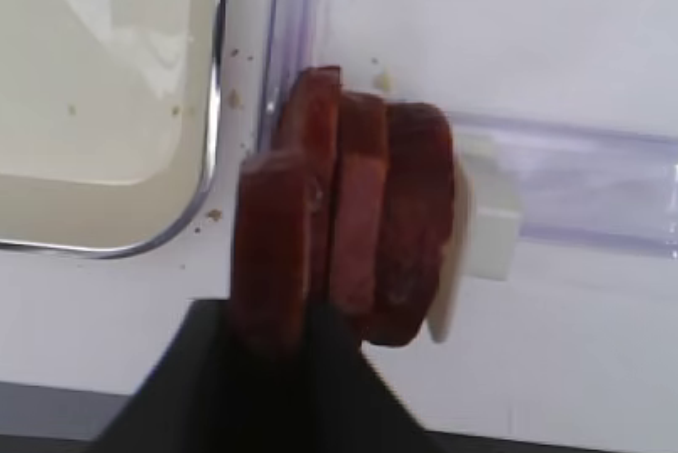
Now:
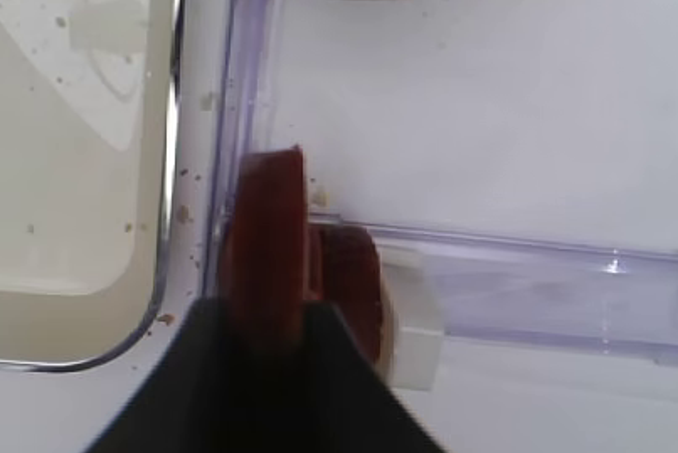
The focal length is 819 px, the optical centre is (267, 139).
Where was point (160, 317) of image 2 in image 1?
[208, 212]
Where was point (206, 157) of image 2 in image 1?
[259, 35]
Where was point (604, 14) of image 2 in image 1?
out of view
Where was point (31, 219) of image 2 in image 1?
[72, 99]
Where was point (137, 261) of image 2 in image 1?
[184, 147]
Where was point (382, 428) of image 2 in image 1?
on the gripper
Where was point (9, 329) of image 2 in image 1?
[49, 213]
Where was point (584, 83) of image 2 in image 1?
out of view
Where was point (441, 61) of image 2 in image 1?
out of view
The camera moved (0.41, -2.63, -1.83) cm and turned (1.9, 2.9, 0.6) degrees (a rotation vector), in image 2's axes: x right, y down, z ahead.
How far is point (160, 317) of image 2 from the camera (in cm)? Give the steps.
In image 1: (208, 212)
Lens distortion: small
Without the rotation = (208, 212) rotated by (-1.9, -2.9, -0.6) degrees = (167, 241)
Parallax in y = 241 − 317 = -76 px
Pixels from centre = 241 − 139 = 102 px
Depth = (focal length × move down − pixels from centre × move ahead) / parallax = (819 × (-2.63) − 102 × (-1.83)) / (-76) = (-2153.97 − (-186.66)) / (-76) = -1967.31 / (-76) = 25.9 cm
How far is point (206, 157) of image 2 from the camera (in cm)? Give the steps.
In image 1: (259, 35)
Lens distortion: small
Without the rotation = (259, 35) rotated by (-1.9, -2.9, -0.6) degrees = (217, 63)
Parallax in y = 63 − 157 = -94 px
Pixels from centre = 63 − 139 = -76 px
Depth = (focal length × move down − pixels from centre × move ahead) / parallax = (819 × (-2.63) − (-76) × (-1.83)) / (-94) = (-2153.97 − 139.08) / (-94) = -2293.05 / (-94) = 24.4 cm
